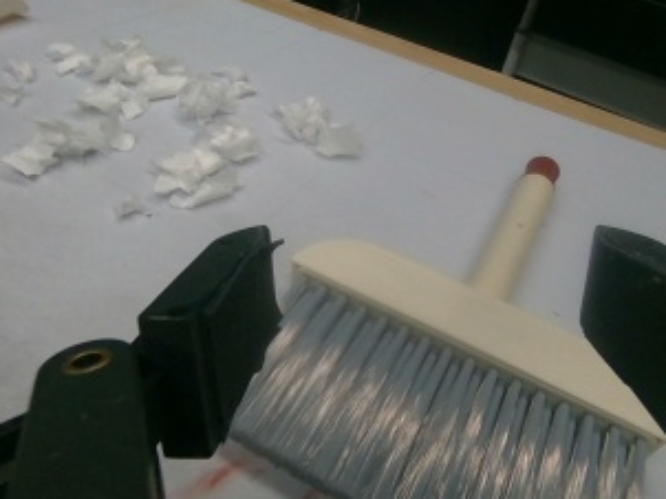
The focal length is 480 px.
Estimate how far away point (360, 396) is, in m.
0.18
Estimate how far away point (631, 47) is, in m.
1.45
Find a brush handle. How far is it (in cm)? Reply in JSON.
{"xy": [495, 277], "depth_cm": 24.6}
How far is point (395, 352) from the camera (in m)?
0.19
